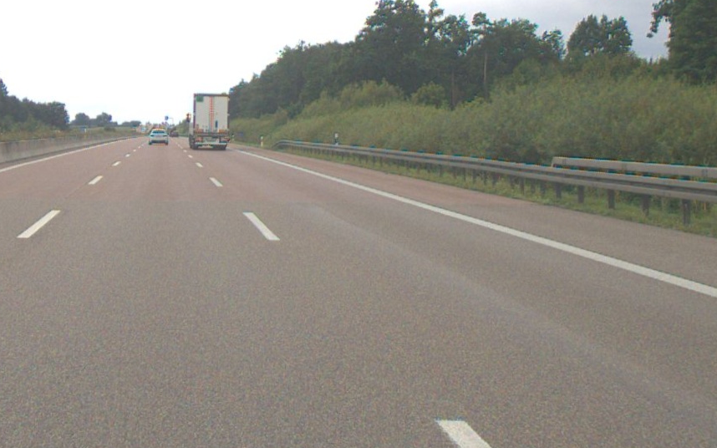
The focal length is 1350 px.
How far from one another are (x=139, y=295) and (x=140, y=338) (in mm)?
2488

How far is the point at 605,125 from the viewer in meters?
39.4

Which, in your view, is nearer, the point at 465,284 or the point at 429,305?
the point at 429,305

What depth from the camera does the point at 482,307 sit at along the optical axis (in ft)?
39.8

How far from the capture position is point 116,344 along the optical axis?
31.6ft

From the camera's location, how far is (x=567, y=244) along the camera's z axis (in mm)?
18888

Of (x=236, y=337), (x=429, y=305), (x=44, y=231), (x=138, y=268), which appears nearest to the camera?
(x=236, y=337)

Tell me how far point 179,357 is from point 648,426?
327 cm

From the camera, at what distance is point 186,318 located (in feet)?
36.3

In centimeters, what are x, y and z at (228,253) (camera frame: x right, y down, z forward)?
(-160, 35, 1664)

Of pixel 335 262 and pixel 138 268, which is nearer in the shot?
pixel 138 268

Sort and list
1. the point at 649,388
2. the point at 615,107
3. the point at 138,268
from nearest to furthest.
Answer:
the point at 649,388 → the point at 138,268 → the point at 615,107

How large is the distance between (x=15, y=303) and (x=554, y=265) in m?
6.50

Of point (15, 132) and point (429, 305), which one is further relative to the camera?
point (15, 132)

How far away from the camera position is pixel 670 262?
54.9 ft

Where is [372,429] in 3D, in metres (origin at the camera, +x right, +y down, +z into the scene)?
(0.06, 1.01, 7.12)

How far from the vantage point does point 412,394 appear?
8.09 m

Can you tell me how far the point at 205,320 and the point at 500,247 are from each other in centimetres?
790

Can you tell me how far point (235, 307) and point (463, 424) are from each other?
15.8 feet

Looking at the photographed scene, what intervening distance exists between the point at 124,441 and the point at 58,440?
0.32 m

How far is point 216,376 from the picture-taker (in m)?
8.54

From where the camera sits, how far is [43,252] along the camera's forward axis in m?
16.3

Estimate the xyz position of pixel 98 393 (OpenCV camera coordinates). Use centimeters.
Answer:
(-152, 95, 786)
